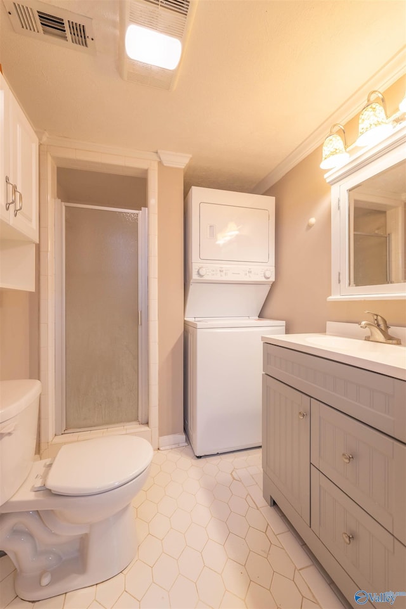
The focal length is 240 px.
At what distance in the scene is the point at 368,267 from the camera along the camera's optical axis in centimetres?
135

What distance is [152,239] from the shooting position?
1893 millimetres

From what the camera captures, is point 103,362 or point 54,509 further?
point 103,362

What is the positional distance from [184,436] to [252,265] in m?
1.51

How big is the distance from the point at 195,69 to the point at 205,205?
32.5 inches

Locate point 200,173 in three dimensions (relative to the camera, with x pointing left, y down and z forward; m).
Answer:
(0.03, -1.17, 2.17)

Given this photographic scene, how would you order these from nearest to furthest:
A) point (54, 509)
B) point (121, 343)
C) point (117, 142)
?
1. point (54, 509)
2. point (117, 142)
3. point (121, 343)

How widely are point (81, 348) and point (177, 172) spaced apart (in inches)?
63.6

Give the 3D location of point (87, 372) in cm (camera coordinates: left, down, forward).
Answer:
(94, 55, 199)

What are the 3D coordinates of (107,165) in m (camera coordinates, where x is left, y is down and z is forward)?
(0.72, -1.05, 1.84)

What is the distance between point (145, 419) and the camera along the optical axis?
203 cm

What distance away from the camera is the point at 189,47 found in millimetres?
1085

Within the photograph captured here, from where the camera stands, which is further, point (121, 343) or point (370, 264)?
point (121, 343)

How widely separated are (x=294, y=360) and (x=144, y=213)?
1.67 meters

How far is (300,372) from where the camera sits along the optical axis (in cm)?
108

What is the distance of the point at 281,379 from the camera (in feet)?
3.97

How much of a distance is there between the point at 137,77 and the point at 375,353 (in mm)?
1649

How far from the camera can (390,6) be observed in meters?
0.94

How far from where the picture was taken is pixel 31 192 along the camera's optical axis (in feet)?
4.11

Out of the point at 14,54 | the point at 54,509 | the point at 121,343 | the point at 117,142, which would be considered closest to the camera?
the point at 54,509

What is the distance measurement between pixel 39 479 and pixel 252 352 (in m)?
1.40

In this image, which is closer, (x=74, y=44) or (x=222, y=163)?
(x=74, y=44)

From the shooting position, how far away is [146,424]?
6.57 ft
